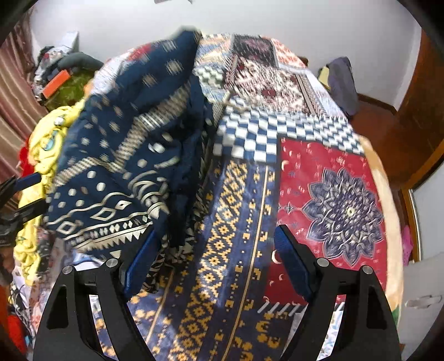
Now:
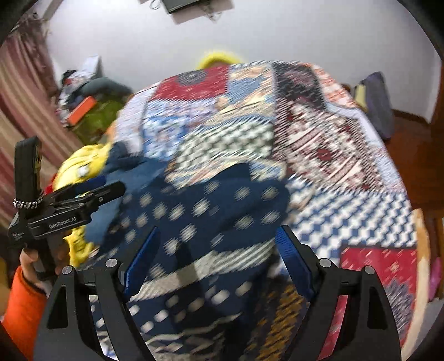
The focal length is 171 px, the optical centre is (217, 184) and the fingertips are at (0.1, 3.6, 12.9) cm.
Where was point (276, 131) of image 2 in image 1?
[226, 74]
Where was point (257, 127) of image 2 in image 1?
[210, 71]
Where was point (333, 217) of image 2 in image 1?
[271, 119]
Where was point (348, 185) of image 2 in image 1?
[289, 110]
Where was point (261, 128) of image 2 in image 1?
[213, 72]
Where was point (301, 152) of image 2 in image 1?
[247, 89]
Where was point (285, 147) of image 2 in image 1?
[232, 85]
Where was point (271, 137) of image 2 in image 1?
[221, 77]
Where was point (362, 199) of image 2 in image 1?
[302, 116]
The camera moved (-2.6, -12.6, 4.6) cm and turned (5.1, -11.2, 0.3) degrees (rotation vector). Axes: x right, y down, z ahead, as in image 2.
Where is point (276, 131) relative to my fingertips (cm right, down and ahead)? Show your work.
In image 1: (226, 74)
Lens distortion: too large to triangulate
Estimated depth ≈ 30.9 cm
Right of the camera ≈ 11.6 cm
Down from the camera ≈ -10.4 cm
From the fingertips = (right, down, depth) - fingertips = (11.6, -10.4, 30.9) - (0.1, 3.6, 12.9) = (11.5, -14.0, 18.0) cm
Would the fingertips close on that exact spot? no
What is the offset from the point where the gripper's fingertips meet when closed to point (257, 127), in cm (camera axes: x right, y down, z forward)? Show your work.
In image 1: (210, 71)
Lens distortion: too large to triangulate
Estimated depth ≈ 30.9 cm
Right of the camera ≈ 7.8 cm
Down from the camera ≈ -10.9 cm
From the fingertips = (right, down, depth) - fingertips = (7.8, -10.9, 30.9) - (0.1, 3.6, 12.9) = (7.7, -14.5, 18.0) cm
Would the fingertips close on that exact spot? no
